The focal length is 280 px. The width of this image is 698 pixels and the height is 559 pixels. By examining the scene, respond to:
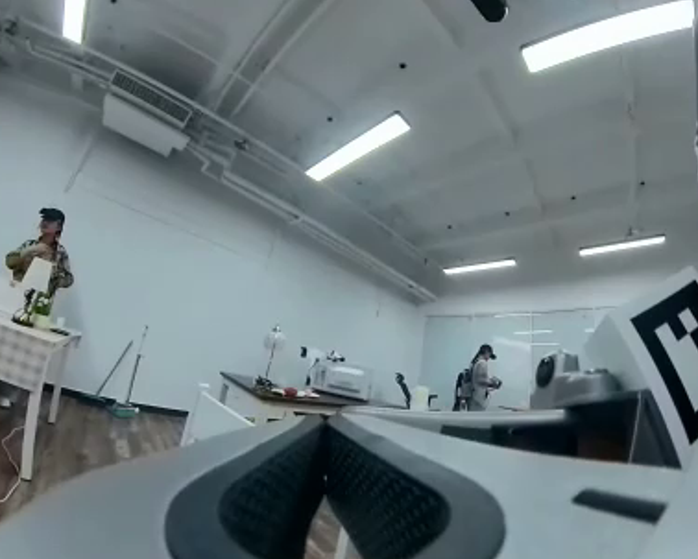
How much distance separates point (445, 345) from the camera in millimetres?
5622

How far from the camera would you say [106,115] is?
204.6cm

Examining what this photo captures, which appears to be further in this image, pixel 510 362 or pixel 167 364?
pixel 510 362

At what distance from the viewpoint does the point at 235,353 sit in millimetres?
3294

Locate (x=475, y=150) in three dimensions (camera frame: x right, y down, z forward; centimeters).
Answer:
(164.8, -166.2, 330.9)

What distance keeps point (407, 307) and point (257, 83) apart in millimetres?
5088

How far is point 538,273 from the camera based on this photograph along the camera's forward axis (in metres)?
4.919

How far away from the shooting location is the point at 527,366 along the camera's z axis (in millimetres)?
4437

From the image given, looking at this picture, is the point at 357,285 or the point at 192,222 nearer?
the point at 192,222

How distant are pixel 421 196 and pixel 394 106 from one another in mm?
1791

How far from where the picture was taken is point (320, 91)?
271.7 centimetres

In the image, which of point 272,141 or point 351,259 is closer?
point 272,141

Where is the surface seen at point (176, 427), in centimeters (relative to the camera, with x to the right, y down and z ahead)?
(-173.4, 151.8, 233.7)

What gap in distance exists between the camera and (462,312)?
5664 mm

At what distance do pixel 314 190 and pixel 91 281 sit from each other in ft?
10.767

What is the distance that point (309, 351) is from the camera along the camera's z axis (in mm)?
3488

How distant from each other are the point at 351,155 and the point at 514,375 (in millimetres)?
4558

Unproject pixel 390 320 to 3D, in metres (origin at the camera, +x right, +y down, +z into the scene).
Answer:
(0.851, 0.826, 5.655)

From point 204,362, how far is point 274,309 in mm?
1190

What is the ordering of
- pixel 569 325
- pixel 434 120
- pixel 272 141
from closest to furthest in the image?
pixel 434 120
pixel 272 141
pixel 569 325

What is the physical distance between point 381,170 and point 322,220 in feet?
3.944

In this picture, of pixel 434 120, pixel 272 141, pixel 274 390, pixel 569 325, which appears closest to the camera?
pixel 274 390

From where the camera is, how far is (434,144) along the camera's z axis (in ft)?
10.957
